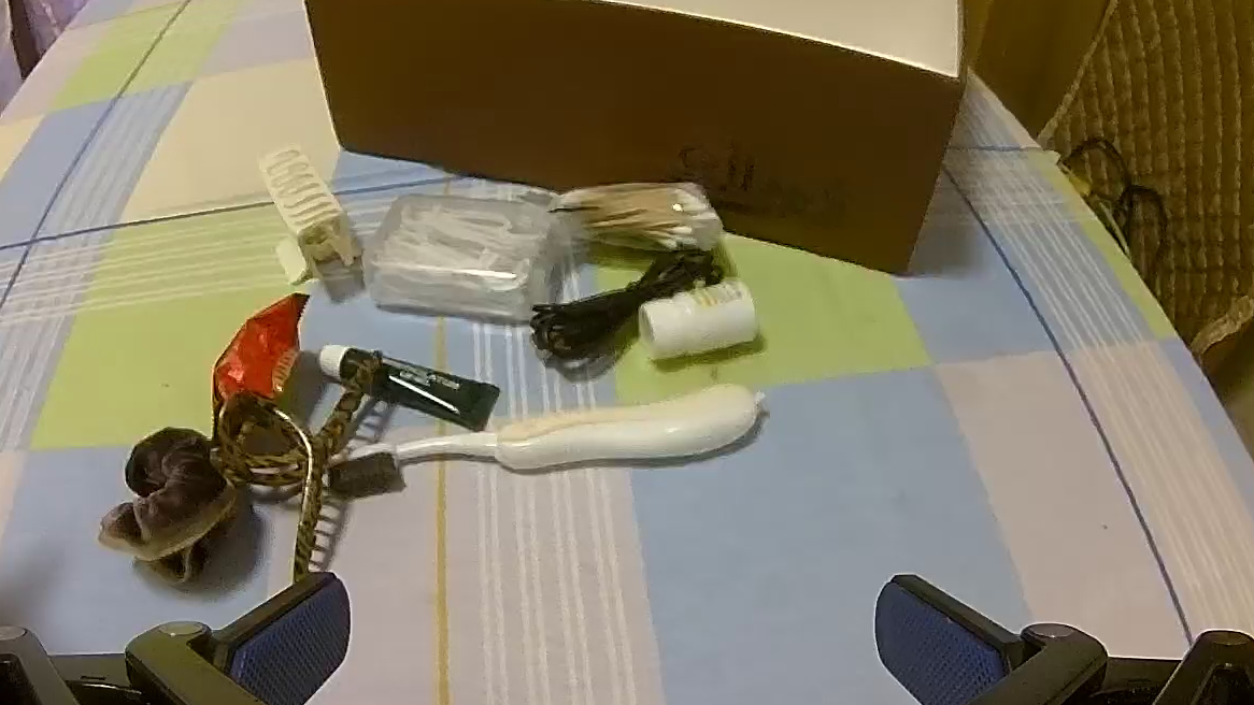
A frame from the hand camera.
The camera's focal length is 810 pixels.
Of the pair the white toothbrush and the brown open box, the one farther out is the brown open box.
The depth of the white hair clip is 14 inches.
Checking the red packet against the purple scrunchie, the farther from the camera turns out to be the red packet.
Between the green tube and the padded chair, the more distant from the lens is the padded chair.
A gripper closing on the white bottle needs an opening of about 1 inch.
